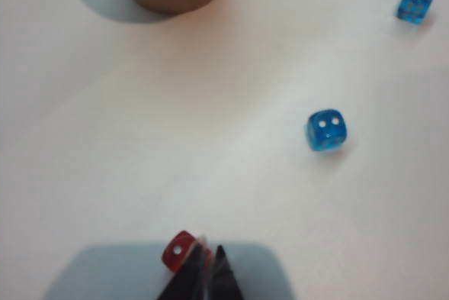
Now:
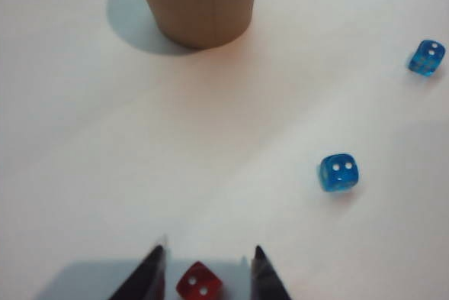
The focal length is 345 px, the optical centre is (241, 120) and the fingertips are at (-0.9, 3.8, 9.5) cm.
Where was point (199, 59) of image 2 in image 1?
[174, 25]
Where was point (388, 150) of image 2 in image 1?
[378, 103]
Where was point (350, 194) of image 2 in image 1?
[339, 151]
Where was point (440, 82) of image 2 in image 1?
[431, 29]
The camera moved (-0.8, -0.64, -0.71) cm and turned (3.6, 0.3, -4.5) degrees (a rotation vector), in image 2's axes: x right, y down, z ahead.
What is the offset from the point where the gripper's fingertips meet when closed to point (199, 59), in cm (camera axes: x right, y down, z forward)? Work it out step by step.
In image 1: (174, 25)
Lens distortion: small
With the camera's turn undone = (174, 25) rotated by (-3.6, -0.3, 4.5) degrees = (180, 43)
Shift in x = 180 − 199 = -19 px
Pixels from centre = 180 − 241 = -61 px
Depth = (focal length × move right − pixels from centre × move ahead) / shift = (345 × (-0.8) − (-61) × (-0.71)) / (-19) = (-276 − 43.31) / (-19) = -319.31 / (-19) = 16.8 cm
Right of the camera = (x − centre x) × depth / focal length = (199 − 241) × 16.8 / 345 = -2.0 cm
Down from the camera = (y − centre y) × depth / focal length = (59 − 120) × 16.8 / 345 = -3.0 cm
From the fingertips = (right, down, depth) − fingertips = (-2.0, -3.0, 16.8) − (-0.9, 3.8, 9.5) = (-1.1, -6.8, 7.3) cm
If I closed now, would that point be between the fingertips? no
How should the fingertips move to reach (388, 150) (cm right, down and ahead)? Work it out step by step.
In image 1: (378, 103)
Lens distortion: small
With the camera's turn undone = (378, 103) rotated by (-3.6, -0.3, 4.5) degrees = (376, 135)
Shift in y = 135 − 150 = -15 px
Pixels from centre = 135 − 120 = 15 px
Depth = (focal length × move down − pixels from centre × move ahead) / shift = (345 × (-0.64) − 15 × (-0.71)) / (-15) = (-220.8 − (-10.65)) / (-15) = -210.15 / (-15) = 14.0 cm
Right of the camera = (x − centre x) × depth / focal length = (388 − 241) × 14.0 / 345 = 6.0 cm
Down from the camera = (y − centre y) × depth / focal length = (150 − 120) × 14.0 / 345 = 1.2 cm
From the fingertips = (right, down, depth) − fingertips = (6.0, 1.2, 14.0) − (-0.9, 3.8, 9.5) = (6.9, -2.6, 4.5) cm
If I closed now, would that point be between the fingertips? no
